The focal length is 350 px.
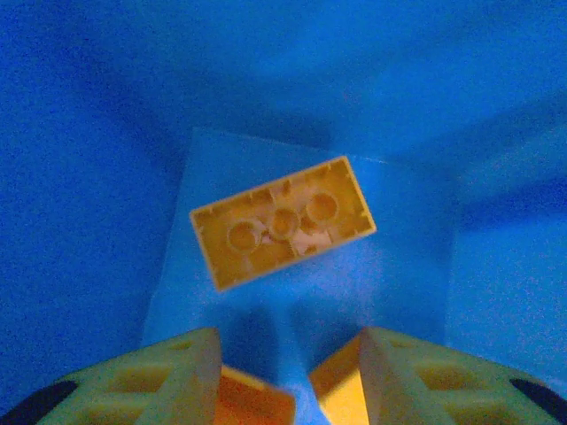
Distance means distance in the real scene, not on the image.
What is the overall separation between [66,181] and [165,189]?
53mm

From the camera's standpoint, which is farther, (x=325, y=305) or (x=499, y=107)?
(x=325, y=305)

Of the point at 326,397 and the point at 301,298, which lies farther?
the point at 301,298

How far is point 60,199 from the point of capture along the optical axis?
0.081m

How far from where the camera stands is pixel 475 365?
6.8cm

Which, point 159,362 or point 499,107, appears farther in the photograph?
point 499,107

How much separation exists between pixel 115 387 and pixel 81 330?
42 mm

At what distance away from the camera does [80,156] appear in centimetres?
8.5

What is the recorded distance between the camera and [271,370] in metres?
0.142

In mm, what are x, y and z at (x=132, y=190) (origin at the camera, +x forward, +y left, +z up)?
(112, 50, 8)

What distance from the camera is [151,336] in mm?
140

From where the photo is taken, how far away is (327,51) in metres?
0.087

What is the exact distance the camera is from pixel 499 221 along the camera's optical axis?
5.00 inches

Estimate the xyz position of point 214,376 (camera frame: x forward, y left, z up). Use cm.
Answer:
(8.6, 1.8, -4.0)

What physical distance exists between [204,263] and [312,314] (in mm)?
50

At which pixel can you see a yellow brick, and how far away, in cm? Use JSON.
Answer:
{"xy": [282, 221], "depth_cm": 13.6}

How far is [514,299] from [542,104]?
0.202ft

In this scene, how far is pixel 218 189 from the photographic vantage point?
150 millimetres
